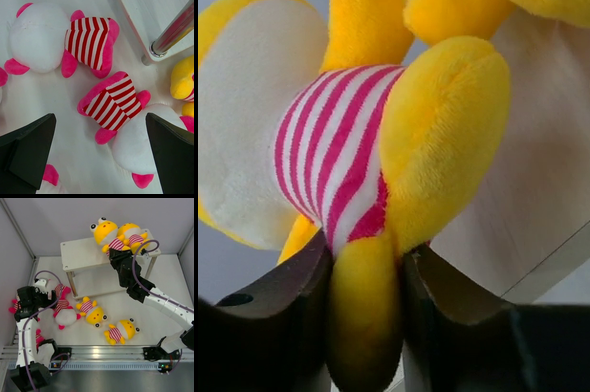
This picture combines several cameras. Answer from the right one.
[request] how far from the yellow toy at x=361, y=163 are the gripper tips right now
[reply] Roughly 5.2 cm.
